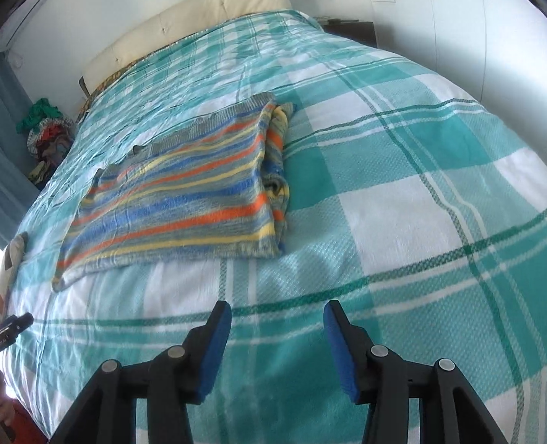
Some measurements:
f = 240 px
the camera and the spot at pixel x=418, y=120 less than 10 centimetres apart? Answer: No.
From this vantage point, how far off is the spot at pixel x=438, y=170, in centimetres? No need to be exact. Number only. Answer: 16
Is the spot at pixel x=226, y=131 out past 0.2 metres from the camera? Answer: Yes.
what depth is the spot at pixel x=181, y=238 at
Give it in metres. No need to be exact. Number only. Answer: 0.20
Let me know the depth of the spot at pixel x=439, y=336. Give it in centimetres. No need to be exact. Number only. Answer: 10
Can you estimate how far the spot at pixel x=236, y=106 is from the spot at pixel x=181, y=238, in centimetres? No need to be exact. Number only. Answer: 24
